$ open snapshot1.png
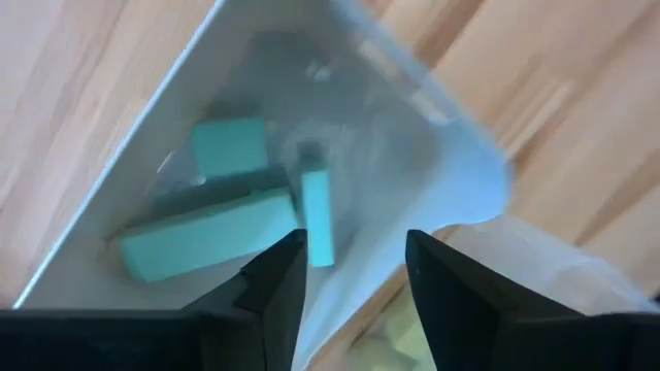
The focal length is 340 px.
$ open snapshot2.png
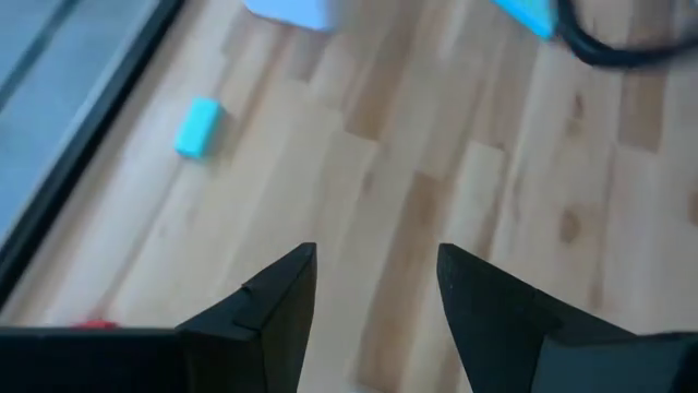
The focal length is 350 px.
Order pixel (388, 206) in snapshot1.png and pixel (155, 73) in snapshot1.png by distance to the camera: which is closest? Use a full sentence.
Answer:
For pixel (388, 206) in snapshot1.png versus pixel (155, 73) in snapshot1.png, closer to the camera is pixel (155, 73) in snapshot1.png.
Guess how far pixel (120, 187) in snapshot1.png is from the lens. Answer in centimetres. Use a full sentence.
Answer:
The camera is separated from pixel (120, 187) in snapshot1.png by 19.8 centimetres.
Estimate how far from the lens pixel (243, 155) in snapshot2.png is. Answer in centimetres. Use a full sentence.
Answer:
The camera sees pixel (243, 155) in snapshot2.png at a depth of 36.2 centimetres.
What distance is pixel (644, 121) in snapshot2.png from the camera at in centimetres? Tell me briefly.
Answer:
Pixel (644, 121) in snapshot2.png sits 35.5 centimetres from the camera.
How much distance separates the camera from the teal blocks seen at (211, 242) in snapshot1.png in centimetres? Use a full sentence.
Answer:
Looking through the camera, the teal blocks seen at (211, 242) in snapshot1.png is about 19.8 centimetres away.
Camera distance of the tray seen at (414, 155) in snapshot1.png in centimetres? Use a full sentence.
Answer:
Seen from the camera, the tray seen at (414, 155) in snapshot1.png lies at a depth of 21.9 centimetres.
